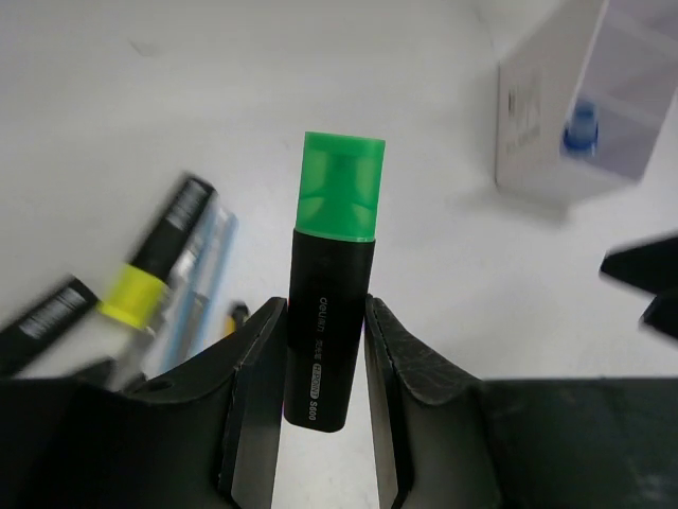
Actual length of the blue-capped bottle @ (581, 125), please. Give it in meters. 0.041 m.
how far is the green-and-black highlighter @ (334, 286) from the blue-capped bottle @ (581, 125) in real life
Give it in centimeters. 26.1 cm.
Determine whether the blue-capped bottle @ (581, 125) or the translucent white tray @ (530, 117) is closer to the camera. The blue-capped bottle.
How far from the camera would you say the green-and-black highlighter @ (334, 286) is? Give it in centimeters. 13.3 cm.
